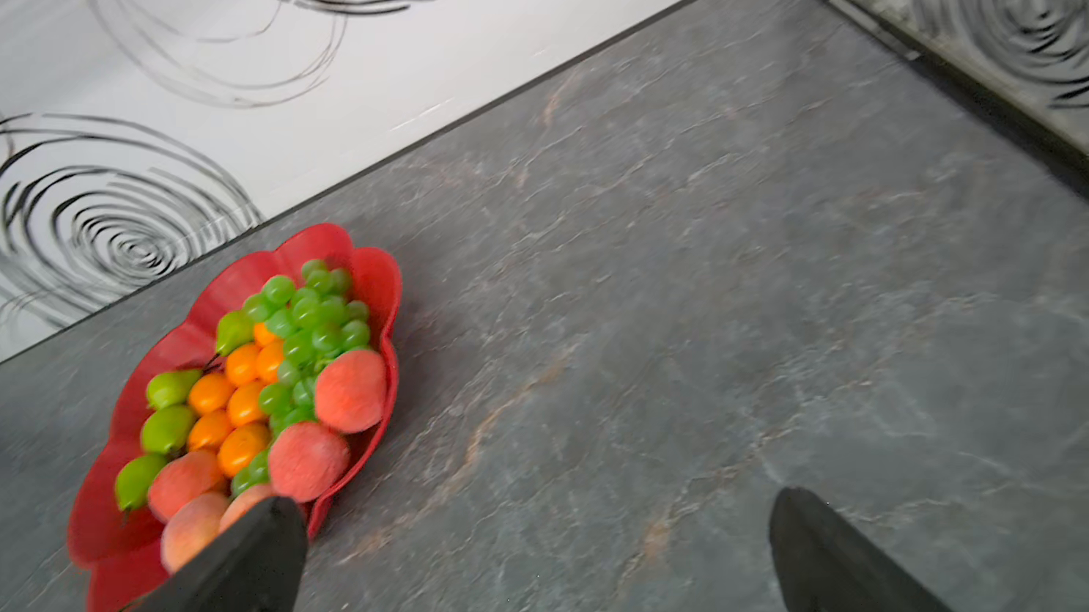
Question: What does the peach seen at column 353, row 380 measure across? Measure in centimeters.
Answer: About 3.8 cm, judging by the image.

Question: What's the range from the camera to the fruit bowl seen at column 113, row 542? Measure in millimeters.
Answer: Approximately 309 mm.

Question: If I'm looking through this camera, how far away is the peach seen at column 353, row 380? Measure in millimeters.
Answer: The depth is 278 mm.

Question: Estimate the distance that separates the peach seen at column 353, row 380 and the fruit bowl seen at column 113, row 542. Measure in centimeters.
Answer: Approximately 19.5 cm.

